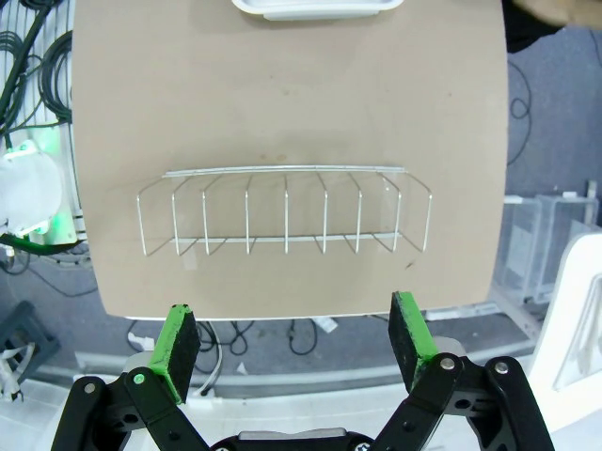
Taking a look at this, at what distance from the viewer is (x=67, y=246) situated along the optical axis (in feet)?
1.85

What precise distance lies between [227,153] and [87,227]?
228mm

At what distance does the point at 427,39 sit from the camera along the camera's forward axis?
1.198 feet

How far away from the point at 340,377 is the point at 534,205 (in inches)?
48.10

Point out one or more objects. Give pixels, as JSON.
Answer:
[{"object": "wire rack", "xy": [284, 223]}]

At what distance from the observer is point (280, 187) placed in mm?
417

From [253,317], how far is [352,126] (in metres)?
0.29

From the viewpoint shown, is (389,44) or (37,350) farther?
(37,350)

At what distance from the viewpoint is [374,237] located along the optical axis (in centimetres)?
44.0

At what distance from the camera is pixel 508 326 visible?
1588 millimetres

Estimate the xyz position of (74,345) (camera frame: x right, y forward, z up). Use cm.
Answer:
(-120.8, 148.4, -60.4)

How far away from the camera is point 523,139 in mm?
1237

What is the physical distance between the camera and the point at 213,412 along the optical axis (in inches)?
56.56

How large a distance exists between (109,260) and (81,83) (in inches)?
9.89

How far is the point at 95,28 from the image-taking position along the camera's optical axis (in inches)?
13.34

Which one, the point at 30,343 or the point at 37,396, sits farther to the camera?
the point at 37,396

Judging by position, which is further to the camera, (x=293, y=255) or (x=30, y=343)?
(x=30, y=343)

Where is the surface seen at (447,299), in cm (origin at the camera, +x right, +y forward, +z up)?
(21.9, 47.7, -10.0)
